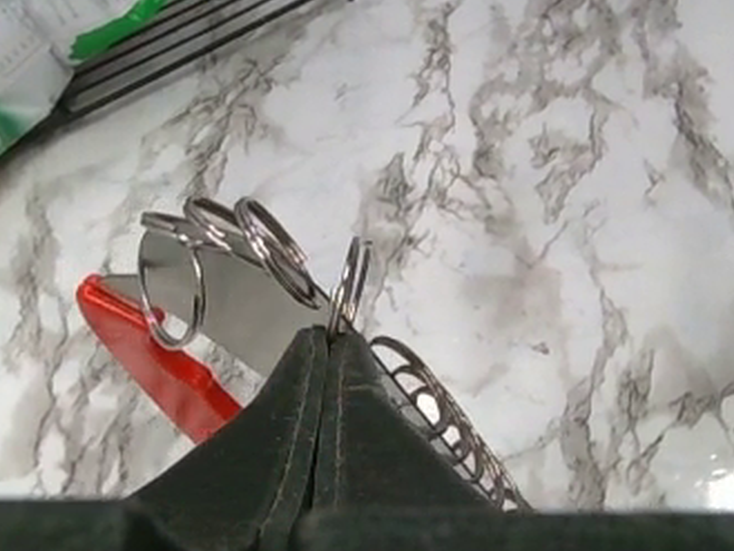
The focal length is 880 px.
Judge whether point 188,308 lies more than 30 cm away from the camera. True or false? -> False.
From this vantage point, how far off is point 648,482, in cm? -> Looks like 39.5 cm.
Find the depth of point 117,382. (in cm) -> It's about 45.1 cm away.
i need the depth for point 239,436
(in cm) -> About 9.8 cm from the camera.
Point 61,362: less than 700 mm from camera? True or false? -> True.
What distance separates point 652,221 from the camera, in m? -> Maybe 0.477 m.
